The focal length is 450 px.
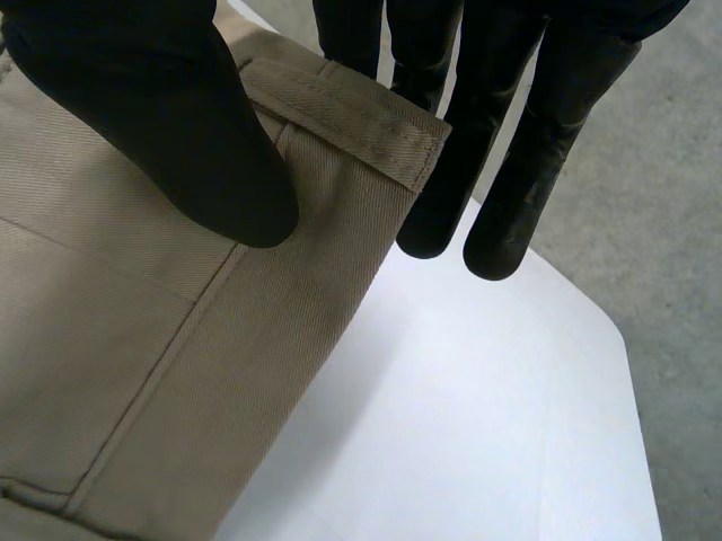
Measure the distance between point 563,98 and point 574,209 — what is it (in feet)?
1.865

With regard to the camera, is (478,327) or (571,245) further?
(571,245)

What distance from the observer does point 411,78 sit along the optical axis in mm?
143

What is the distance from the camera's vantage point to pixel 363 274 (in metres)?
0.113

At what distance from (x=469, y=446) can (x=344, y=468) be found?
0.104m

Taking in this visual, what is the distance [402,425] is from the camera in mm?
275

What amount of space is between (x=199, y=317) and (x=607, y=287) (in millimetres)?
664

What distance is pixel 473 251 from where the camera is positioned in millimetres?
127

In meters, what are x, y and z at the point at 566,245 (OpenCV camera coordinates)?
(0.304, -0.032, 0.642)

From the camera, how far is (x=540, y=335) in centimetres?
47.3

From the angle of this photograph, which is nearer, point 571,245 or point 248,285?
point 248,285

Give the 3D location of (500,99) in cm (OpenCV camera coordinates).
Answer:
(4.2, -4.9, 13.1)

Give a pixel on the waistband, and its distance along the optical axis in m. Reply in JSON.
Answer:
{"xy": [340, 118], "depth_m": 0.108}

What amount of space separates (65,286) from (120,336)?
18 mm

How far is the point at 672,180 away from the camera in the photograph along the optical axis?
22.01 inches

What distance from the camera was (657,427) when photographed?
0.688 meters

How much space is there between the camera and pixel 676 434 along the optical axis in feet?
2.237

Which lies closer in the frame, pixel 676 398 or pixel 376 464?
pixel 376 464
